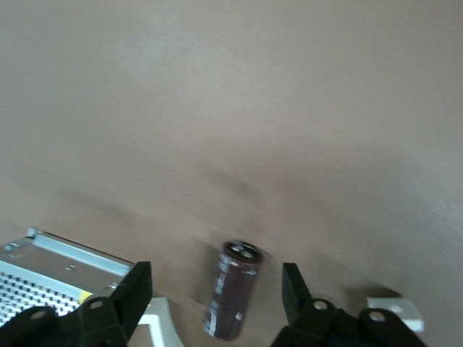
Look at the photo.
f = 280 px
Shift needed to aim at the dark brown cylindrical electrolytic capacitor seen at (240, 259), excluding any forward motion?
0.015 m to the right, 0.005 m up
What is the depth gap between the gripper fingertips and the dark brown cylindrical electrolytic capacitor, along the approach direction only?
0.022 m
